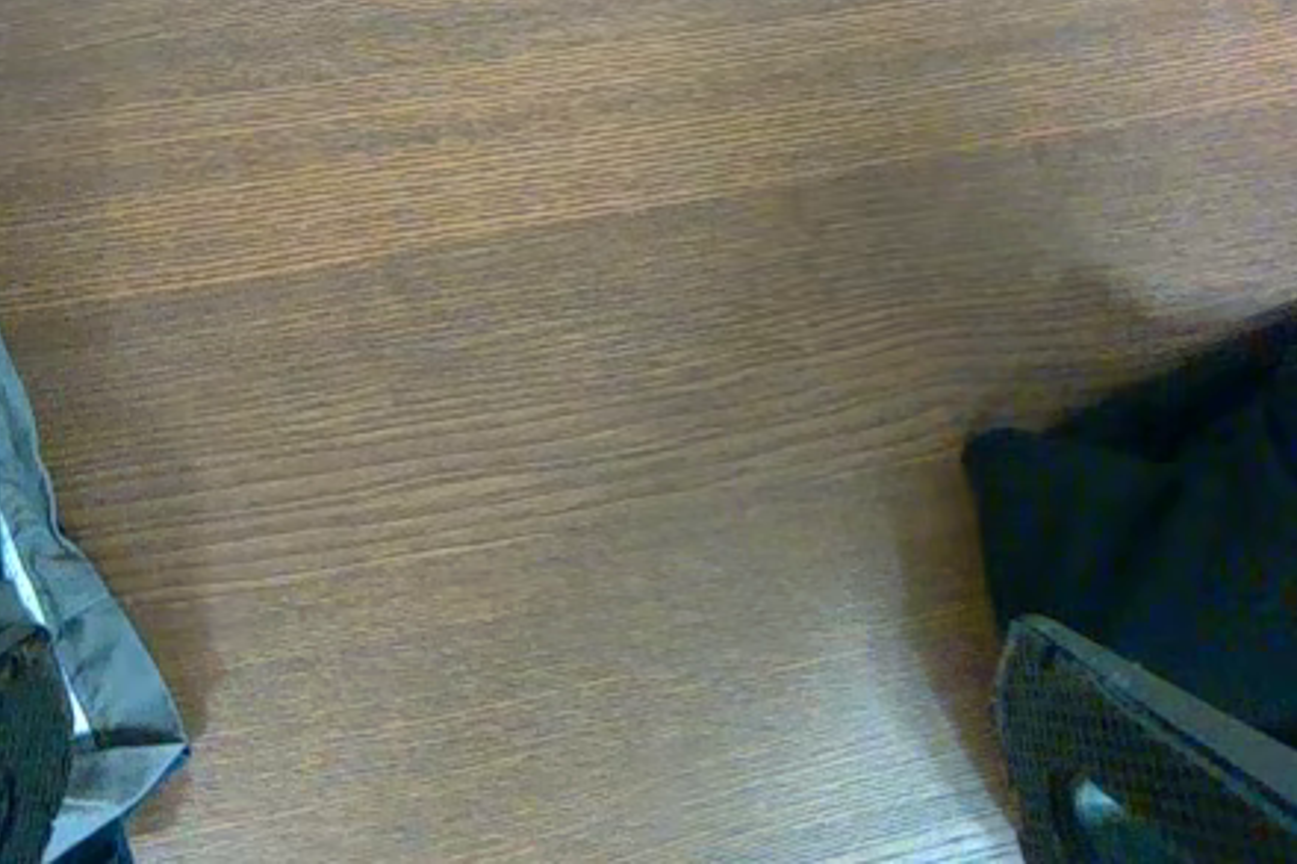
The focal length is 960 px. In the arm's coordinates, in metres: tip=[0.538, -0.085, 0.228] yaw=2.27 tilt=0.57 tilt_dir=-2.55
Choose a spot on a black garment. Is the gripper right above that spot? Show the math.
Black garment: at (1233, 520)
Where the gripper would land: (490, 506)
Offset right in the image ≈ 0.242 m
Offset up in the image ≈ -0.001 m
Image right, in the arm's axes = (cos(yaw), sin(yaw)) = (cos(2.27), sin(2.27)) = (-0.644, 0.765)
Image up, in the arm's axes = (-sin(yaw), cos(yaw)) = (-0.765, -0.644)
Move = offset right × image right + offset up × image up = 0.242 × (-0.644, 0.765) + (-0.001) × (-0.765, -0.644) = (-0.155, 0.186) m
Target = tip + move = (0.538, -0.085) + (-0.155, 0.186) = (0.383, 0.101) m
Length of the move = √((-0.155)² + 0.186²) = 0.242 m
Lined up (within 0.02 m)? 0.242 ≥ 0.02, so no
